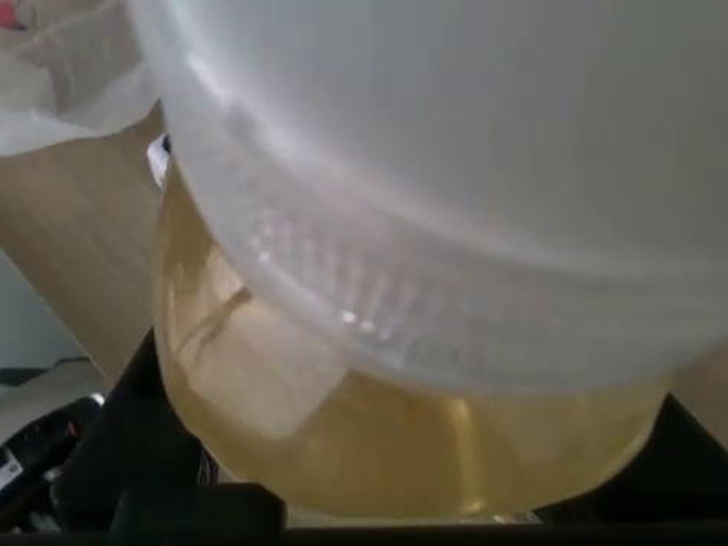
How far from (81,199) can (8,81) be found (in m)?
0.136

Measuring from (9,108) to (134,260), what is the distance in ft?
0.551

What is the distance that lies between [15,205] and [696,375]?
61.9 cm

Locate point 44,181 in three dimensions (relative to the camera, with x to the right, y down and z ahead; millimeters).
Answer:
(-298, -86, 434)

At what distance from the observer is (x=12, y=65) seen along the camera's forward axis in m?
0.447

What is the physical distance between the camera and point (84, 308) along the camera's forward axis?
0.395 metres

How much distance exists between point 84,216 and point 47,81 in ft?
0.503

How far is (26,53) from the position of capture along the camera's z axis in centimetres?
47.0

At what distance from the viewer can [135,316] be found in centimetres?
40.0

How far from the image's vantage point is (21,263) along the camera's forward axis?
0.402 meters

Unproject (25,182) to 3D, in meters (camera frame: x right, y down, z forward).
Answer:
(-0.315, -0.084, 0.431)

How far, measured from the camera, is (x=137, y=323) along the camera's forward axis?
0.398 meters

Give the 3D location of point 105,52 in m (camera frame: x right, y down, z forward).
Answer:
(-0.268, -0.229, 0.487)

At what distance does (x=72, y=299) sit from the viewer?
397mm

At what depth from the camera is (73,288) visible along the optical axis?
40.1 centimetres

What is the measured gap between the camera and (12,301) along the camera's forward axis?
1.090 meters
